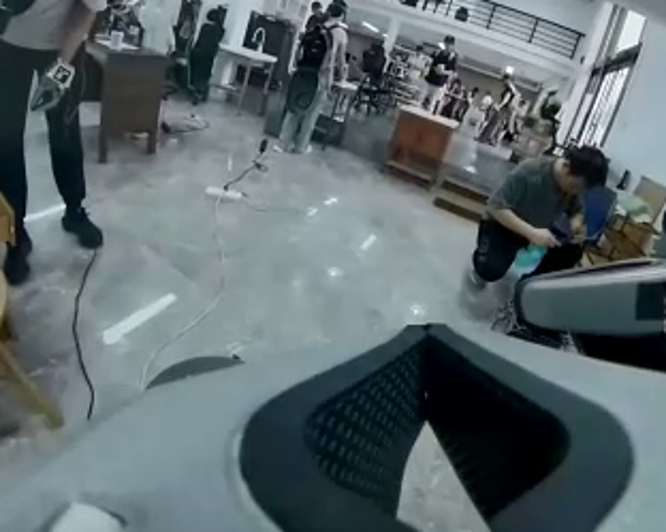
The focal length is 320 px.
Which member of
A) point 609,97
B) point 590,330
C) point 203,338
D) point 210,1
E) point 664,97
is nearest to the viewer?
point 590,330

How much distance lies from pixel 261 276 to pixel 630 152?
3.77 meters

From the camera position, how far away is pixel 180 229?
1763 mm

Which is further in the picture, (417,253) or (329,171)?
(329,171)

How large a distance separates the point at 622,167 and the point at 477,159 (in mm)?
1766

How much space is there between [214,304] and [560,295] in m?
1.44

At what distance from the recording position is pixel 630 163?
2.34m

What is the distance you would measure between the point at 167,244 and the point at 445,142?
2509 mm

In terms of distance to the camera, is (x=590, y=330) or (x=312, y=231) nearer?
(x=590, y=330)

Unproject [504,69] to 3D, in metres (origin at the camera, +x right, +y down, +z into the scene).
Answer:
(2.199, -2.555, 3.279)

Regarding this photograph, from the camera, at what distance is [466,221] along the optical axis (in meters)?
2.67

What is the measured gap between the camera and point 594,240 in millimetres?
1913

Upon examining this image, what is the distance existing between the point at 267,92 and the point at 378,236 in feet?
9.29

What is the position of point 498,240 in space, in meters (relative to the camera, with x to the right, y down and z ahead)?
(0.848, -0.102, 1.538)

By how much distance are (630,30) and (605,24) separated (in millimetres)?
409

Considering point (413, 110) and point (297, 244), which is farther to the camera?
point (413, 110)

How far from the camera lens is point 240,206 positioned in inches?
82.60

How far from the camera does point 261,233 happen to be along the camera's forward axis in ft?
6.32

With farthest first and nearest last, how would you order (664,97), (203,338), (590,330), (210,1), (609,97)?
(210,1), (609,97), (664,97), (203,338), (590,330)

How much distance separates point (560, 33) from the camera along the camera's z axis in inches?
105.29

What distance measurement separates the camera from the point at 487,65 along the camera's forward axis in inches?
132.38

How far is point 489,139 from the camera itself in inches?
148.06

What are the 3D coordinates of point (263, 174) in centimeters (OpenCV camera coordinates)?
(-56.9, -70.1, 255.8)
